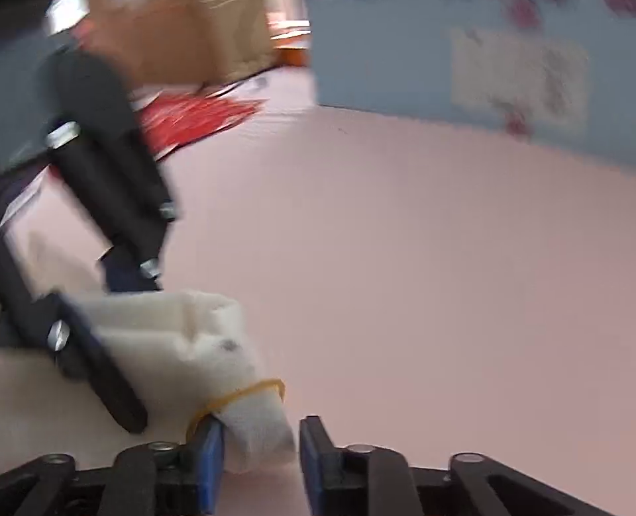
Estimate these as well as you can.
How far is pixel <306, 376> from me, looking through this camera?
Answer: Its depth is about 22 cm.
How far does the camera sit from pixel <376, 97>?
Answer: Maybe 49 cm.
What's the camera-distance offset of pixel <489, 97> beyond pixel <360, 253>?
Answer: About 11 cm.
How much distance separates the camera from pixel <575, 36>?
Answer: I'd estimate 33 cm.
